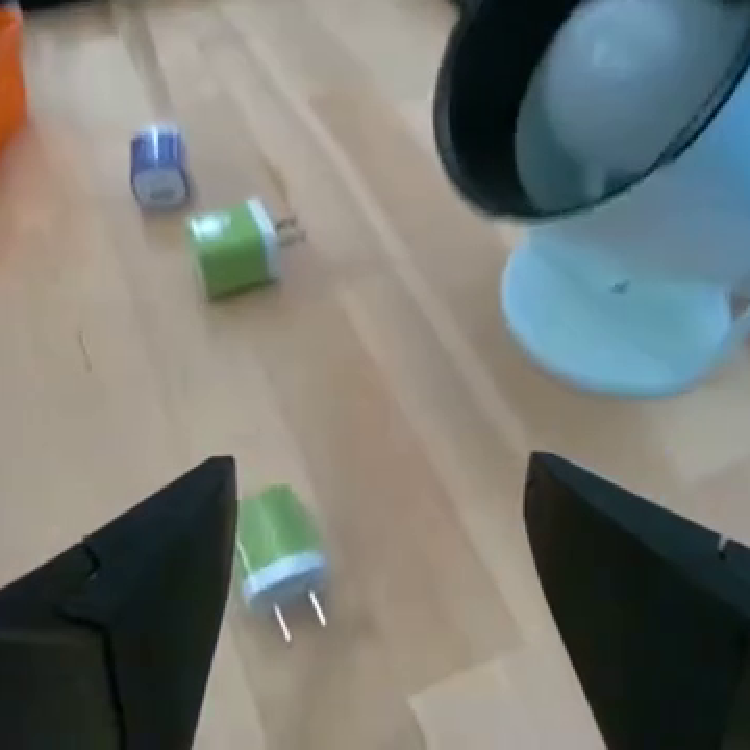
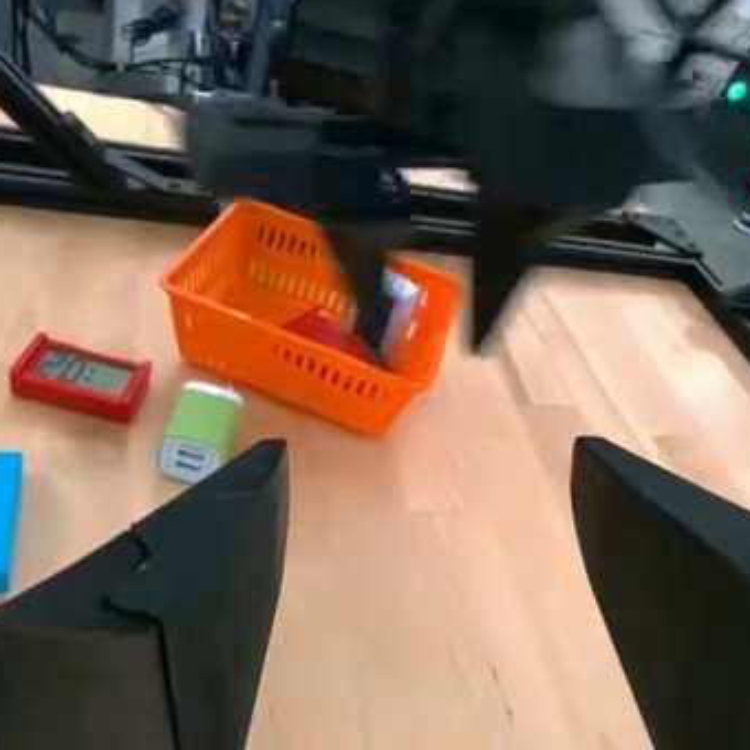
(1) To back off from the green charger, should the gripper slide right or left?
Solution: right
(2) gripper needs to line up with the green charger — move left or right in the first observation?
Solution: left
